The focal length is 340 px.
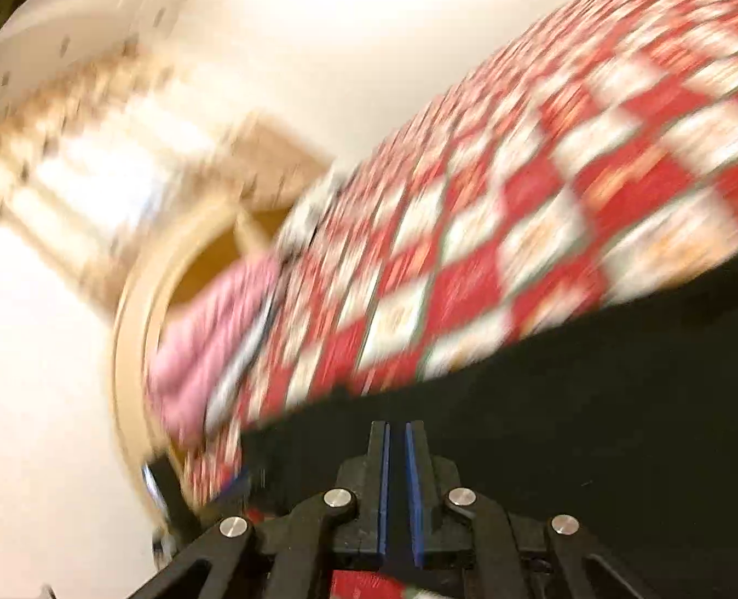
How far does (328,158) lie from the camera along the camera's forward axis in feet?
6.522

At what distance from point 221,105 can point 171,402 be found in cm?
175.4

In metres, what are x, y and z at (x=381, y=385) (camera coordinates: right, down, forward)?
(0.011, 0.078, 0.296)

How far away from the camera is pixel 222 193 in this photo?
1425 millimetres

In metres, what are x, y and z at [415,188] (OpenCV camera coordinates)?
(0.081, -0.200, 0.579)

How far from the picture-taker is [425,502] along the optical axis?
0.233 ft

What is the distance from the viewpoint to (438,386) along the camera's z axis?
0.223 metres

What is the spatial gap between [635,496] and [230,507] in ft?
1.001

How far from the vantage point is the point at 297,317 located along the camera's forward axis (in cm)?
69.7

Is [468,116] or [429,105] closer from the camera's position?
[468,116]

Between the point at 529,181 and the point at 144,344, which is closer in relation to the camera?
the point at 529,181

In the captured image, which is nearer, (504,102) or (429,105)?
(504,102)

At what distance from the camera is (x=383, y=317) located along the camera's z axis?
1.224ft

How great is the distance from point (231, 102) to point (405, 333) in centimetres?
208.7

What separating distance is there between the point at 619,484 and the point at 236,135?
1.977 meters

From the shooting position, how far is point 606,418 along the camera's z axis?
0.115 metres

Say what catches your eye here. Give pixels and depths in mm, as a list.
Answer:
- quilt [552,184]: 266 mm
- pants [635,414]: 104 mm

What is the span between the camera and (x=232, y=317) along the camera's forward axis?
845mm
